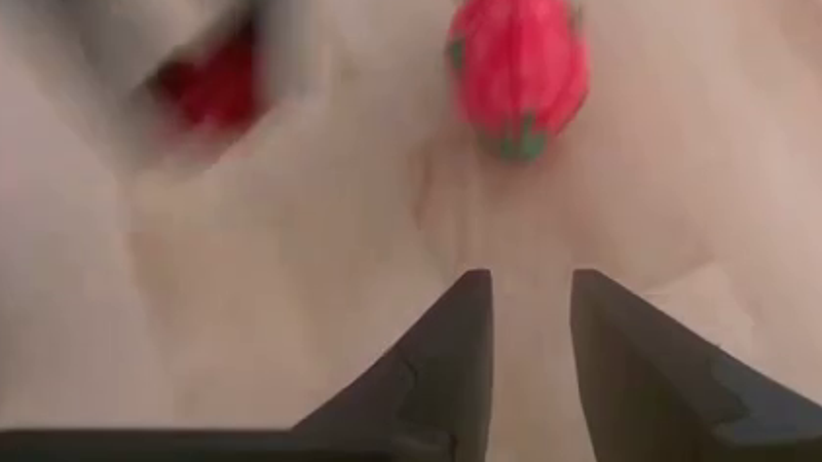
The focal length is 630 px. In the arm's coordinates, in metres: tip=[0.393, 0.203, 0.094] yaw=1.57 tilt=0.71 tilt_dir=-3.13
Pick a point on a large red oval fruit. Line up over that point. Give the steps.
Large red oval fruit: pixel (517, 59)
Going straight down, the gripper lands at: (513, 347)
Offset right in the image ≈ 0.000 m
Offset up in the image ≈ 0.082 m
Image right, in the arm's axes = (cos(yaw), sin(yaw)) = (cos(1.57), sin(1.57)) = (0.001, 1.000)
Image up, in the arm's axes = (-sin(yaw), cos(yaw)) = (-1.000, 0.001)
Move = offset right × image right + offset up × image up = 0.000 × (0.001, 1.000) + 0.082 × (-1.000, 0.001) = (-0.082, 0.000) m
Goal = tip + move = (0.393, 0.203) + (-0.082, 0.000) = (0.311, 0.203) m
Length of the move = √((-0.082)² + 0.000²) = 0.082 m
Lined up already (within 0.02 m)? 0.082 ≥ 0.02, so no
